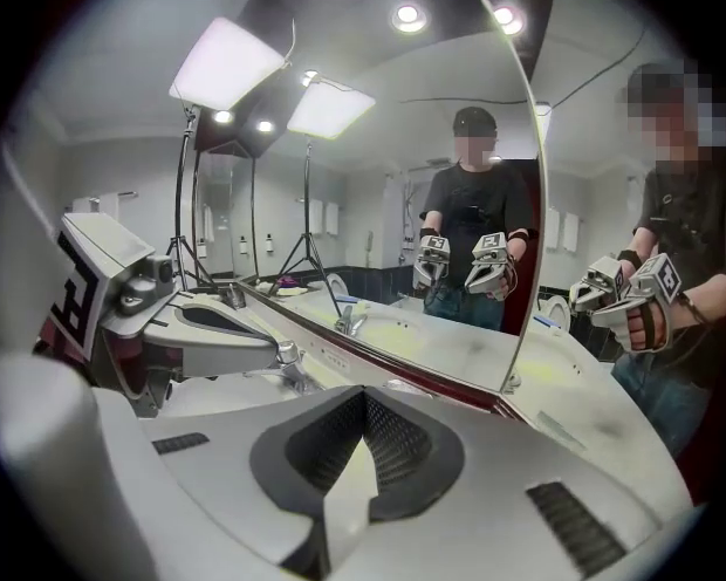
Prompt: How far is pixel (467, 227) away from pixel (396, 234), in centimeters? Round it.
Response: 153 centimeters

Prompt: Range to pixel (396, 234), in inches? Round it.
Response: 85 inches

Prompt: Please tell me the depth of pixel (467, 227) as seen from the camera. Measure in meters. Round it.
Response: 0.70 meters

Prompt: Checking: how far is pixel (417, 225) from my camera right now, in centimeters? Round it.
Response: 229 centimeters

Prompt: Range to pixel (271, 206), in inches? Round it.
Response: 57 inches

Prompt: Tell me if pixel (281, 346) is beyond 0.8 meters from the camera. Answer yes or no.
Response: no

